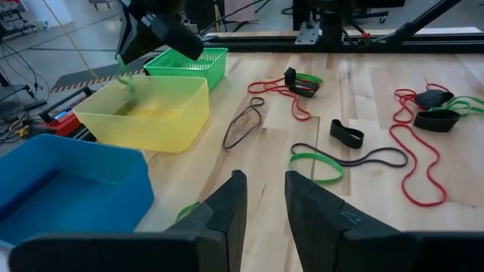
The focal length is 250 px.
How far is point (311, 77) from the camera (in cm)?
49.4
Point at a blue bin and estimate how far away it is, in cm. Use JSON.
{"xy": [76, 185], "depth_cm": 33.1}
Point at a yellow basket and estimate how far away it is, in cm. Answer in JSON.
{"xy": [175, 105], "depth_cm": 45.6}
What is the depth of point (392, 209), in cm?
25.8
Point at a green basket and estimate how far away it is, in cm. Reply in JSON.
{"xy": [207, 70], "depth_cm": 47.4}
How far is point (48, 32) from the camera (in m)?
4.624
